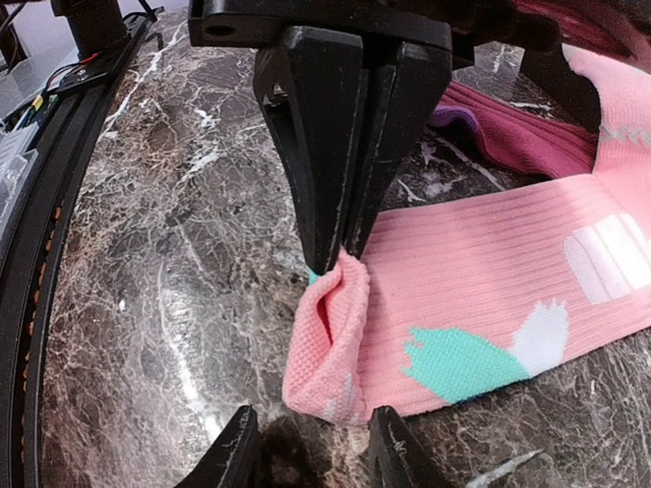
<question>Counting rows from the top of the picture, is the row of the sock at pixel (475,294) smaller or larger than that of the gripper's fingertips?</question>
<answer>smaller</answer>
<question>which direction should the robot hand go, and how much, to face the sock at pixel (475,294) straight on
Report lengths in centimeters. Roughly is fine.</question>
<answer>right by 6 cm; up by 2 cm</answer>
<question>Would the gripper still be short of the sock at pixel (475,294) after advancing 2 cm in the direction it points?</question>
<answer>yep</answer>
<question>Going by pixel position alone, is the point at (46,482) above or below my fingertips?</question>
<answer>below</answer>
